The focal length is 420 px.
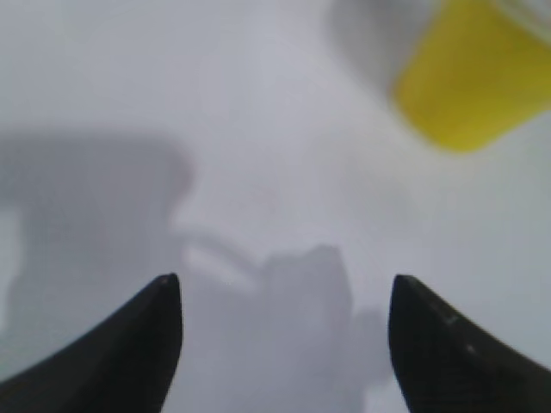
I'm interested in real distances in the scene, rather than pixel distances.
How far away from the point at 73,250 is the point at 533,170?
7.13 inches

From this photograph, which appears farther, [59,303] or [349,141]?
[349,141]

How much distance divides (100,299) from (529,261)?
15.5cm

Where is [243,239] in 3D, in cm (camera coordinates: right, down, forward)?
(-1.1, 1.7, 14.7)

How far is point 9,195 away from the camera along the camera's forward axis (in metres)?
0.139

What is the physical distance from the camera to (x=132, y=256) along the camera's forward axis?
139mm

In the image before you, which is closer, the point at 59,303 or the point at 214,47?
the point at 59,303

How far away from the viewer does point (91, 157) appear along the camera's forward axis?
0.149 m

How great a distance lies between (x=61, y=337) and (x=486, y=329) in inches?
5.53

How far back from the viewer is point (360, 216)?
0.520ft

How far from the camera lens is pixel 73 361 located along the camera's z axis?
0.072m

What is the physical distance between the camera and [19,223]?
0.137m

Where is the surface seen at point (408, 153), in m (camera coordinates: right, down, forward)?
(0.054, -0.016, 0.173)

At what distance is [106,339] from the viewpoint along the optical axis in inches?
3.11

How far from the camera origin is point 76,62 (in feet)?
0.532

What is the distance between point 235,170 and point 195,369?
68 millimetres

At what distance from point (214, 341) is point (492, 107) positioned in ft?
0.394

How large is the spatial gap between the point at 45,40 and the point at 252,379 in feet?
0.475

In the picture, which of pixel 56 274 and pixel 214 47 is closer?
pixel 56 274

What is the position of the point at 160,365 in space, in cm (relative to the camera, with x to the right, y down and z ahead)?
(-2.6, 3.9, 9.5)

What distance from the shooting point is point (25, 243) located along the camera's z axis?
0.135 metres
